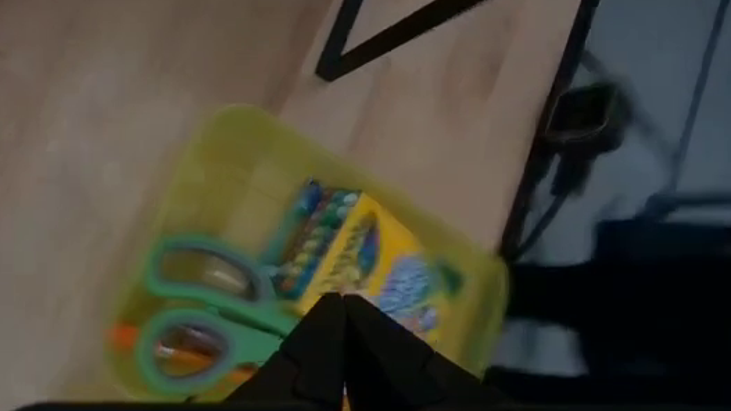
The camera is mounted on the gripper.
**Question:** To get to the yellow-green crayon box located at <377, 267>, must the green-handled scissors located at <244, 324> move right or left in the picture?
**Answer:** right

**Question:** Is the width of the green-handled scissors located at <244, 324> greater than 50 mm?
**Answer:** yes

